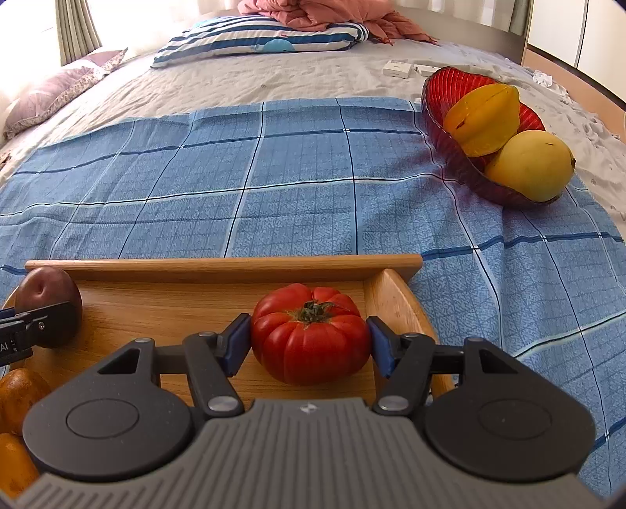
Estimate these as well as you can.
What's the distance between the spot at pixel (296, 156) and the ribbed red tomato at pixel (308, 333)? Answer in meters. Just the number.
0.243
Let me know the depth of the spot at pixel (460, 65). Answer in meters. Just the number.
0.626
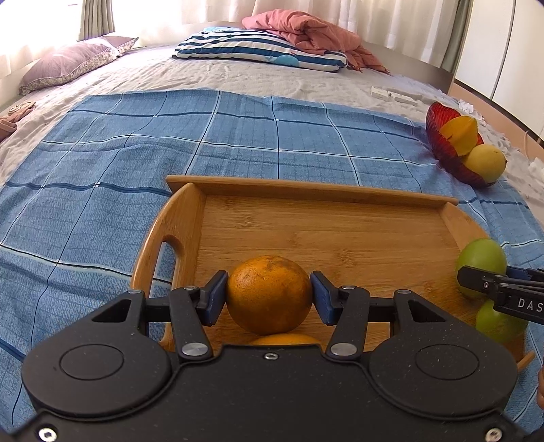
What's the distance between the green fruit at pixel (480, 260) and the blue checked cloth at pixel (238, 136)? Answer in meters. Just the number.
0.341
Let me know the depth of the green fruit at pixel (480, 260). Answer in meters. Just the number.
0.173
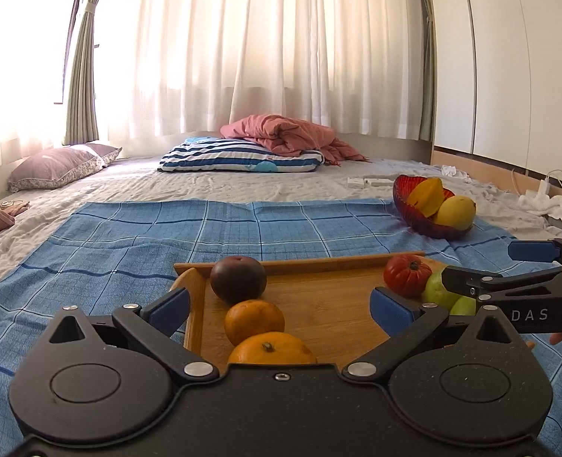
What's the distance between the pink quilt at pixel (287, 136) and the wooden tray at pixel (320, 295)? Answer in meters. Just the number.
0.922
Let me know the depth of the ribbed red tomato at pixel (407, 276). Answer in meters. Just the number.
0.315
